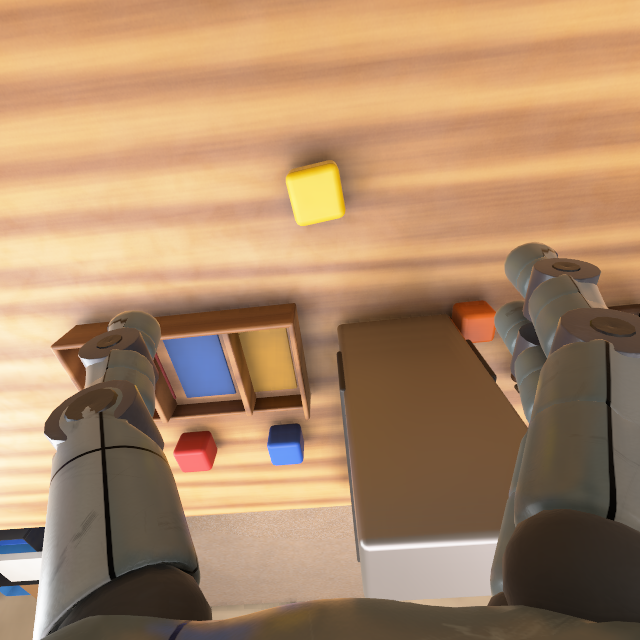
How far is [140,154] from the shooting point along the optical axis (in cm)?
27.0

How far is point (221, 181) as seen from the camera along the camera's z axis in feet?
0.923

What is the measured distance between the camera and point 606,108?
257 mm

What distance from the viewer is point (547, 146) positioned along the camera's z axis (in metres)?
0.270

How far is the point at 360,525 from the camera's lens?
17.4 cm

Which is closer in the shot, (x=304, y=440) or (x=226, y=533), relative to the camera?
(x=304, y=440)

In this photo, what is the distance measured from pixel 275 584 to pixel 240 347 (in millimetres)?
2701

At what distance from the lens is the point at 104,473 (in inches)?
2.38

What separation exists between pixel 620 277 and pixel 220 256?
1.312 ft

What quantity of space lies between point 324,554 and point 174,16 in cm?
255.3

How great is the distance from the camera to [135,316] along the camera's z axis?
0.404 ft

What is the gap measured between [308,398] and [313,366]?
3.7 centimetres

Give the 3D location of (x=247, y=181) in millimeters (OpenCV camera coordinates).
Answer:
(-62, -119, 281)

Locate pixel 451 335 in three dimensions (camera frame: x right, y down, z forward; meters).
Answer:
(0.125, 0.015, 0.311)

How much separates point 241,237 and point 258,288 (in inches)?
2.11

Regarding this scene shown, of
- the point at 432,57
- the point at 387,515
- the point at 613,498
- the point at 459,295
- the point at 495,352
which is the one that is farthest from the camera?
the point at 495,352

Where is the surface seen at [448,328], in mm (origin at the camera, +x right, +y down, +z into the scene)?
(127, 8, 322)

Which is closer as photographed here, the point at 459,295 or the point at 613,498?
the point at 613,498

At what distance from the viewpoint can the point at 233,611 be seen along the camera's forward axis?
8.039ft

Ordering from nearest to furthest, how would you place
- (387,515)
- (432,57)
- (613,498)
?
(613,498)
(387,515)
(432,57)

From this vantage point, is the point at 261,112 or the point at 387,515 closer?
the point at 387,515

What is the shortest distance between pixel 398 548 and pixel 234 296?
0.839ft

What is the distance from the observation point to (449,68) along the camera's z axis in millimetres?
243
